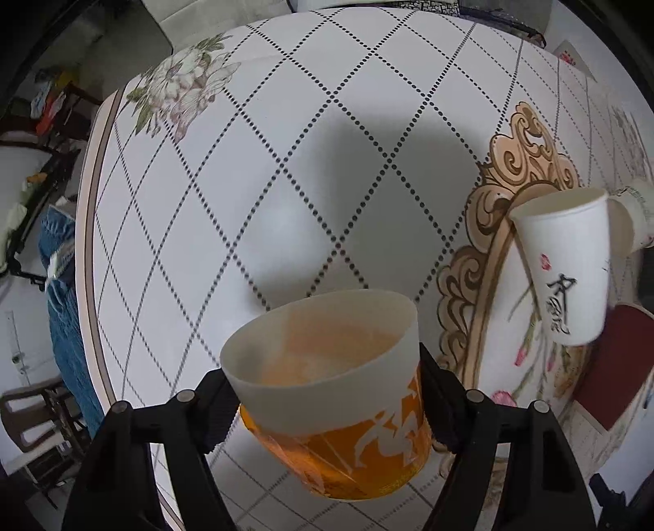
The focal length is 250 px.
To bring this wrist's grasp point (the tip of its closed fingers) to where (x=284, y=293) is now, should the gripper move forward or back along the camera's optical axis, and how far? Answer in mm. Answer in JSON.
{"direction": "forward", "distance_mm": 39}

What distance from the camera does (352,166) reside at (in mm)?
163

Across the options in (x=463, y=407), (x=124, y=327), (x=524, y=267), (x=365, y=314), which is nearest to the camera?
(x=463, y=407)

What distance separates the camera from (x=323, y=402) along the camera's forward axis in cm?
6.6

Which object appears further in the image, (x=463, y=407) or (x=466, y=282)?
(x=466, y=282)

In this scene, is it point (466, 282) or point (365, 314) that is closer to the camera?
point (365, 314)

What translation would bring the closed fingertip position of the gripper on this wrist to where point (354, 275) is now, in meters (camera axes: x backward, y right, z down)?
(-0.036, 0.017, -0.036)

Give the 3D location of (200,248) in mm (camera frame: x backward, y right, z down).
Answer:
(-172, -99, -21)

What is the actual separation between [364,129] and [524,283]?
17.4 centimetres

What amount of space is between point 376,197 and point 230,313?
13.3 cm

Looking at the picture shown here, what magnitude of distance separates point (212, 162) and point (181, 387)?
194mm

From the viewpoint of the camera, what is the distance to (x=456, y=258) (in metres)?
0.161

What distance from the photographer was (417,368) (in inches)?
3.38

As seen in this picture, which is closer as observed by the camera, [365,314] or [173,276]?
[365,314]

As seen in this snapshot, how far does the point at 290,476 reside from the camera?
17.8 cm

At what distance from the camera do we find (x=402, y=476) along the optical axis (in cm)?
7.6

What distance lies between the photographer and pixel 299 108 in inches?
6.38

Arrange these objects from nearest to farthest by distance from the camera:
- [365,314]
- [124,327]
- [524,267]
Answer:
[365,314], [524,267], [124,327]

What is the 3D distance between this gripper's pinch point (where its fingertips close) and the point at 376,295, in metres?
0.038

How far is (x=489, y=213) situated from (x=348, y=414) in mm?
171

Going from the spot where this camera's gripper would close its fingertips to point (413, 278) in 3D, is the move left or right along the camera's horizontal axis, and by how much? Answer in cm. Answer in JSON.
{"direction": "right", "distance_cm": 5.7}

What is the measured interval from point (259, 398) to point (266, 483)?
0.204 metres

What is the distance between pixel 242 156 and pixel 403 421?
0.635ft

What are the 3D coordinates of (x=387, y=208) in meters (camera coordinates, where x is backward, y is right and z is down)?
(-0.162, 0.040, -0.046)

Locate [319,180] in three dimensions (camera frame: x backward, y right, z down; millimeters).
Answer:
(-164, -7, -67)

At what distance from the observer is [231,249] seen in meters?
0.172

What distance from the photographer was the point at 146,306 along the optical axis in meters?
0.178
